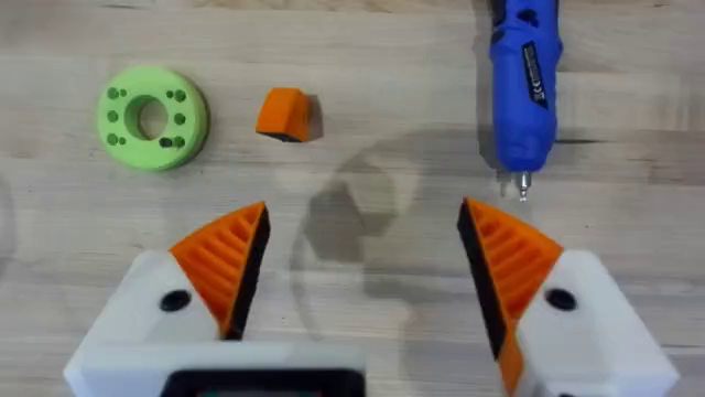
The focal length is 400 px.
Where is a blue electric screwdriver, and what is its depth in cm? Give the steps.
Location: (527, 45)
Edge pixels: (494, 100), (554, 100)
Span in pixels = 554 - 494 = 60 px
Real span ~ 4.4 cm
Depth = focal length * real span / span in pixels = 400 * 4.4 / 60 = 29.3 cm
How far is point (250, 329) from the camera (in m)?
0.365
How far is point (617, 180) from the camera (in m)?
0.343
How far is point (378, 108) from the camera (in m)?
0.348
